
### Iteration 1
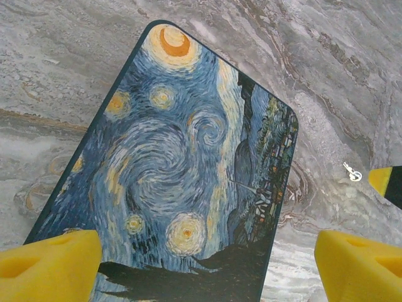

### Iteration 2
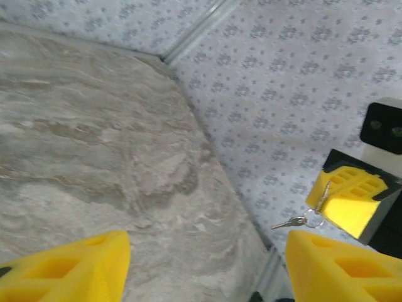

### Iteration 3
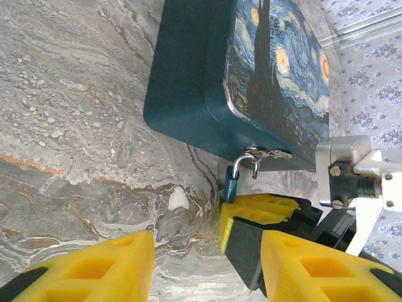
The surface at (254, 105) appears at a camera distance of 140 mm.
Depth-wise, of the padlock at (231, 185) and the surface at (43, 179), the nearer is the surface at (43, 179).
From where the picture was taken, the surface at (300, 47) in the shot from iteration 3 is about 198 mm away.
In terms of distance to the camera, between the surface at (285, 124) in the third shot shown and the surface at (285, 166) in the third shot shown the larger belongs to the surface at (285, 166) in the third shot shown.
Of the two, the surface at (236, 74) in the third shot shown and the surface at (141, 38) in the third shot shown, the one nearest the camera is the surface at (236, 74) in the third shot shown.
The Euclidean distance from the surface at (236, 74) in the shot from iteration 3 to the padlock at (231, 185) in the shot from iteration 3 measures 101 mm.
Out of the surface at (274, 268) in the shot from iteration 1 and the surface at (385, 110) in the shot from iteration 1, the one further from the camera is the surface at (385, 110) in the shot from iteration 1.
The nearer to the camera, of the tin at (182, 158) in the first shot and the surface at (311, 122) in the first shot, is the tin at (182, 158) in the first shot.
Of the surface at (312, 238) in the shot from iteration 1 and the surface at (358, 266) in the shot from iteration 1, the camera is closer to the surface at (358, 266) in the shot from iteration 1.
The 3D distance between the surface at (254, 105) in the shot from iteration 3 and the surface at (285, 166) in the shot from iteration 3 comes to 106 mm.
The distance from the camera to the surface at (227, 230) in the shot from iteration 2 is 654 mm.
